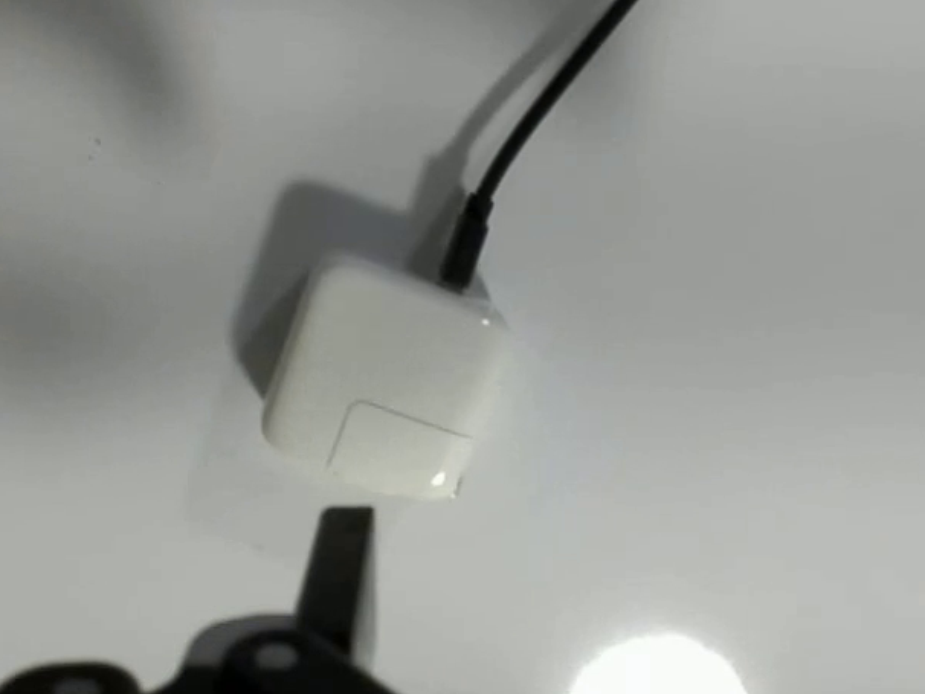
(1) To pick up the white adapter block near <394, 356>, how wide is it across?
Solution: About 4.5 centimeters.
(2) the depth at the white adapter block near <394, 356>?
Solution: About 23.2 centimeters.
